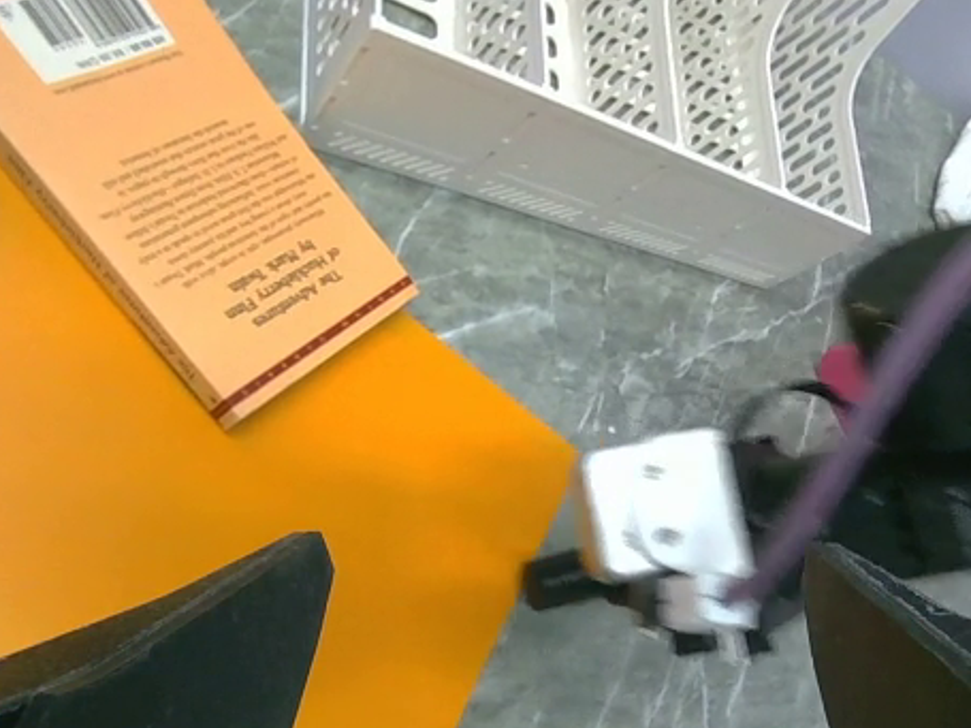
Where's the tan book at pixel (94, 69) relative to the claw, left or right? Left
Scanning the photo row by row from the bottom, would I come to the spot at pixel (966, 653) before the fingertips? Yes
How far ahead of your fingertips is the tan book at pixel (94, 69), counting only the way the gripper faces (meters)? 0.231 m
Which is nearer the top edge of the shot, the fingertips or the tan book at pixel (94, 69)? The tan book at pixel (94, 69)
